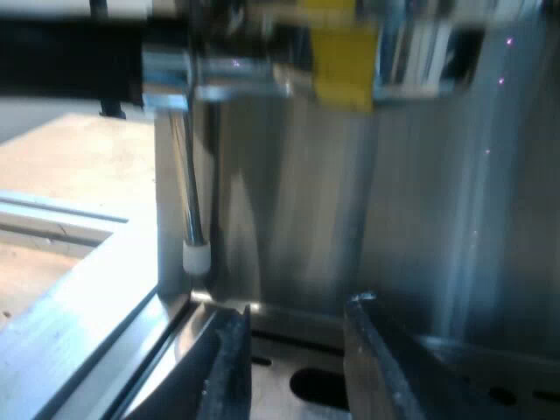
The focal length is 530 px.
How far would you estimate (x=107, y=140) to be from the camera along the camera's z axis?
0.62 meters

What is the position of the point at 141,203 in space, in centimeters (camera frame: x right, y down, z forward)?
(-13.3, -1.5, 48.5)

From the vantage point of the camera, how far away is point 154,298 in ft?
0.90

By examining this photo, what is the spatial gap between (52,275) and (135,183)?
0.527 ft

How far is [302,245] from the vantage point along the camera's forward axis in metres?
0.24

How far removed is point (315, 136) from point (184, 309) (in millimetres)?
110

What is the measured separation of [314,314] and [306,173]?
2.80 inches

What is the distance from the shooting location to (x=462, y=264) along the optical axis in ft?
0.74

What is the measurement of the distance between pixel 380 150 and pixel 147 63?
10.0cm

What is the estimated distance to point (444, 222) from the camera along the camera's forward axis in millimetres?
221

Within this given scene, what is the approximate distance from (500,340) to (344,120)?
118 millimetres

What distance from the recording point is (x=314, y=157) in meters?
0.22

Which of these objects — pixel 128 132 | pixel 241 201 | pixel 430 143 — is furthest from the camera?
pixel 128 132

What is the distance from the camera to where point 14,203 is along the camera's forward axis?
419 millimetres

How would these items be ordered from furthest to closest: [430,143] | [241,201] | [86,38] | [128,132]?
[128,132] → [241,201] → [430,143] → [86,38]

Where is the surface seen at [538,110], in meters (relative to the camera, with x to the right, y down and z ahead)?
(0.091, -0.040, 0.196)

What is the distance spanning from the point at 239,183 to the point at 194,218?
2.6cm

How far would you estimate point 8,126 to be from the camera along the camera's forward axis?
0.64 m

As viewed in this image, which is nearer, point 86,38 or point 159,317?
point 86,38

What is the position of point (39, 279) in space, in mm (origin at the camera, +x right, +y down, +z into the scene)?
(-173, 41, 376)

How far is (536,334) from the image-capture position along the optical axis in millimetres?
230

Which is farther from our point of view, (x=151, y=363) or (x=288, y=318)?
(x=288, y=318)

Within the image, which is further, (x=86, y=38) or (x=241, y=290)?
(x=241, y=290)
